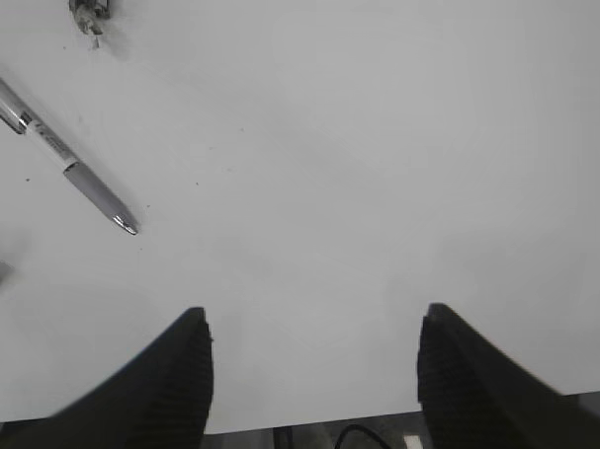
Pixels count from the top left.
range to the white-grey pen at (x=16, y=113) from gripper tips (cm): 26.1
